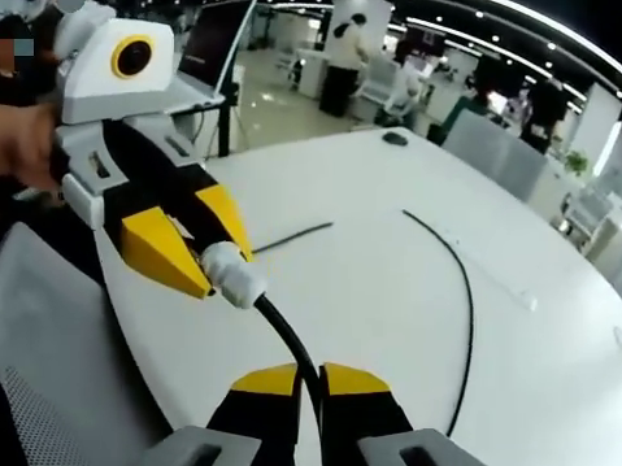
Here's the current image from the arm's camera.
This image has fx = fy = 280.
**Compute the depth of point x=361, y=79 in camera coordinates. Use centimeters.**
299.7 cm

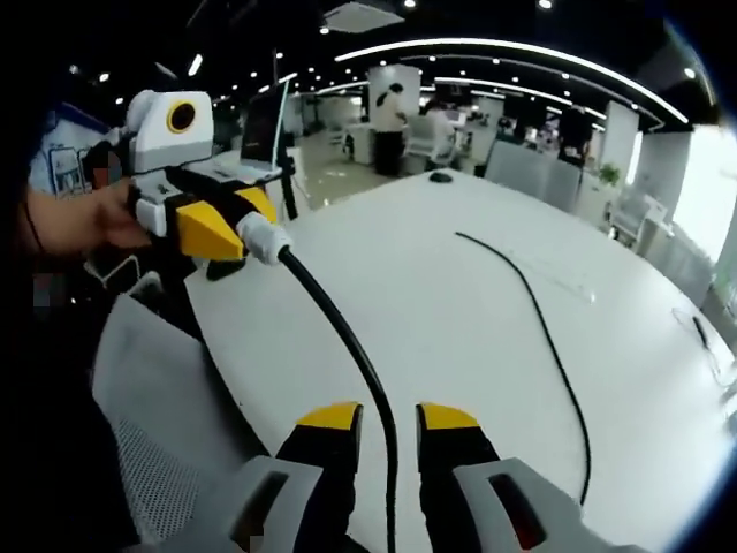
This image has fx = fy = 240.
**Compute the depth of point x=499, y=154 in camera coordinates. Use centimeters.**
94.1 cm

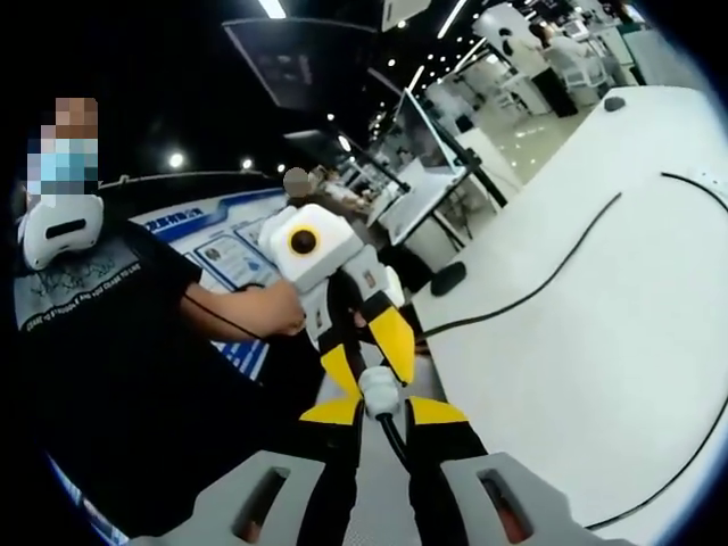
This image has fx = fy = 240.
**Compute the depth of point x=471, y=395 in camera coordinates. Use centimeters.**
29.7 cm

